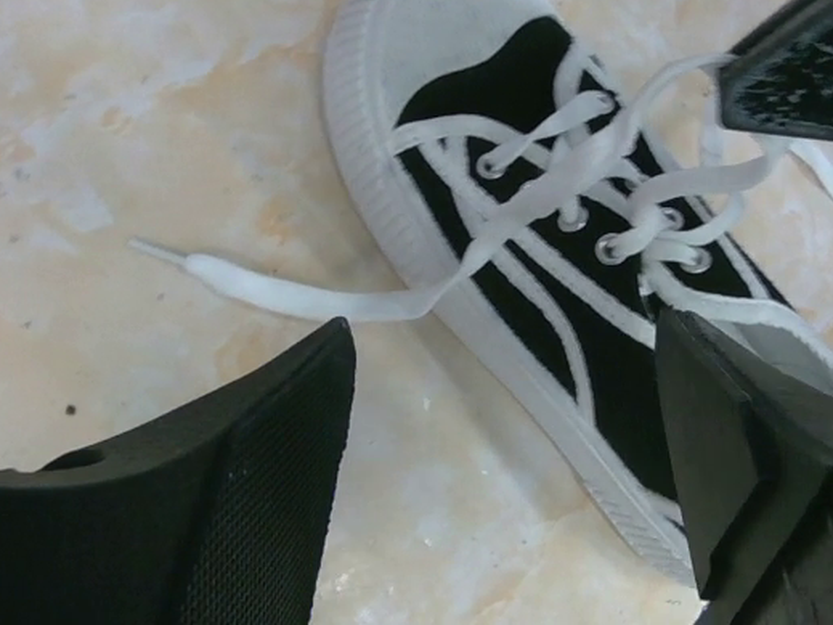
Q: Panning which way, left or right, would bring the sneaker at (560, 270) through the centre of the view before it exits?
A: Right.
Q: Copying the photo's arrangement of the sole at (395, 214) and the sneaker at (560, 270) onto a shelf, which side would the sole at (395, 214) occupy, right or left?
A: Left.
